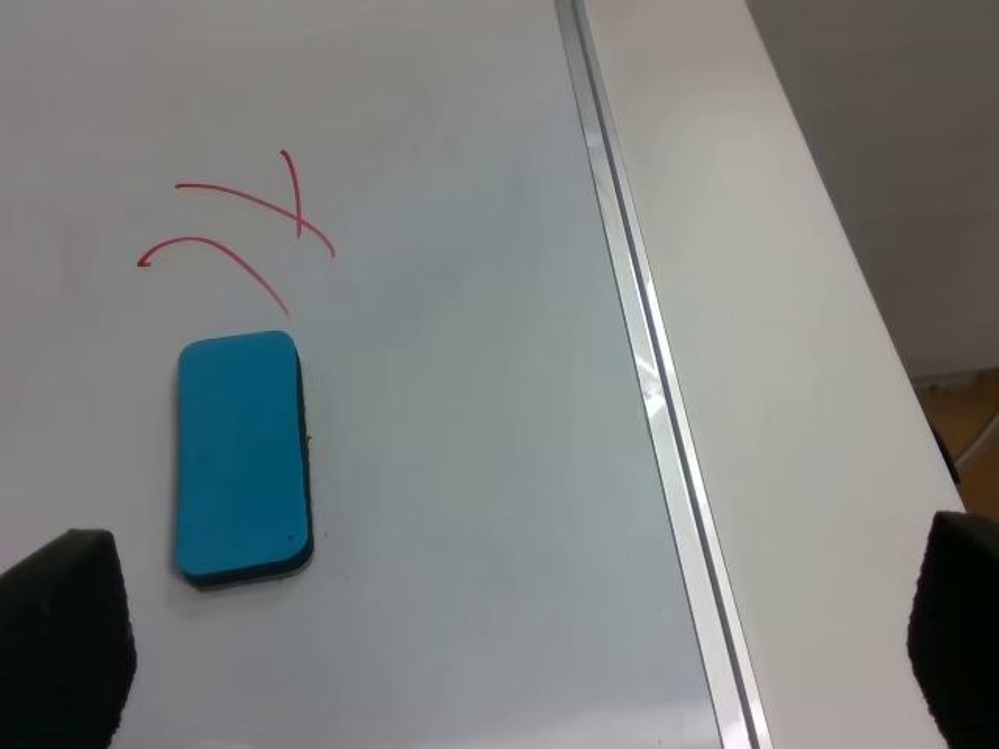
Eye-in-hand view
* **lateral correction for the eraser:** Left
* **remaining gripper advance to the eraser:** 10.2 inches
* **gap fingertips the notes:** 17.1 inches
